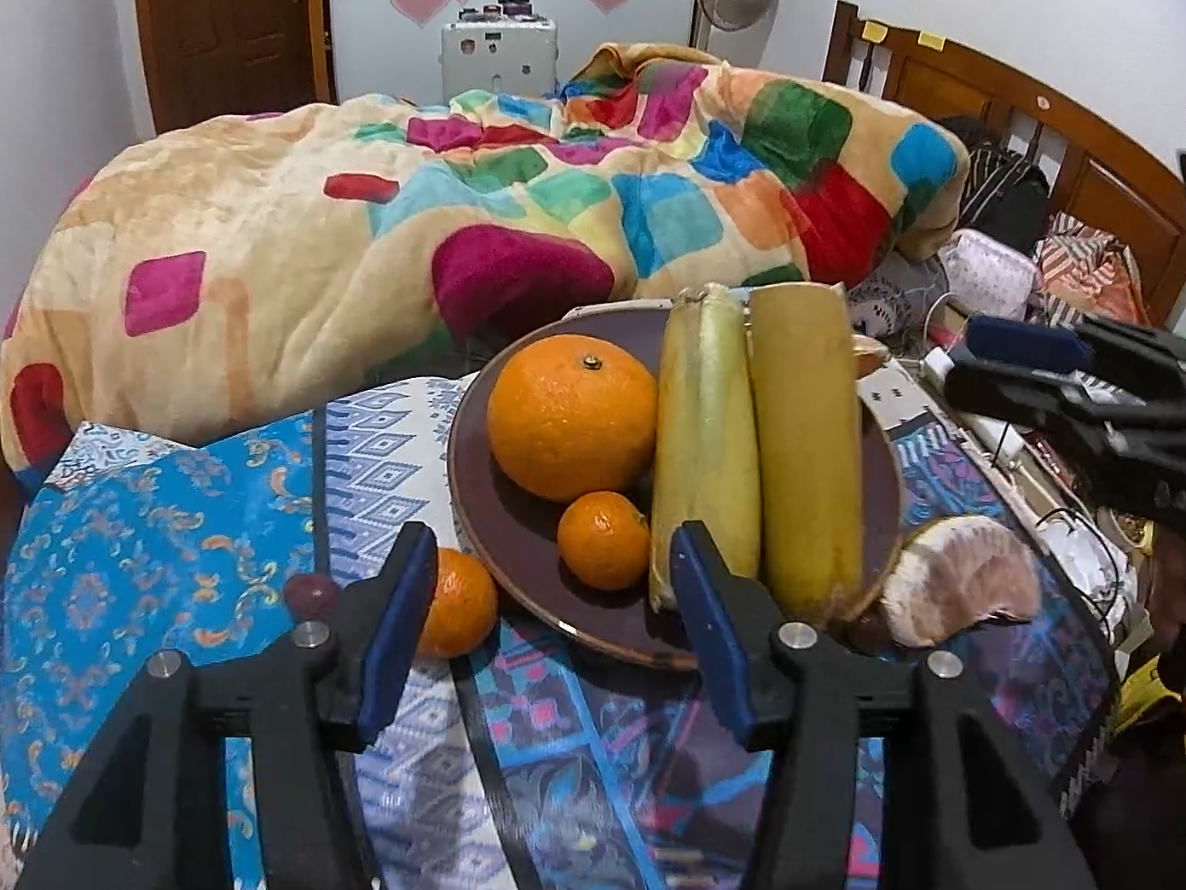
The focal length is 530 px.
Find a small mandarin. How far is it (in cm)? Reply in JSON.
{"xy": [604, 539], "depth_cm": 16.0}
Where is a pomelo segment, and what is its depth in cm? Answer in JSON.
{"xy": [969, 580], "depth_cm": 15.7}
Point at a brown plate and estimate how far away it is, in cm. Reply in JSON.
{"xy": [521, 567], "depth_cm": 17.1}
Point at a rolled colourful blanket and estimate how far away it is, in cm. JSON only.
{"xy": [470, 226], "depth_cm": 39.3}
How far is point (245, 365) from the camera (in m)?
0.365
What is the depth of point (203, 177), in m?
0.485
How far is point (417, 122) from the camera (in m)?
0.774
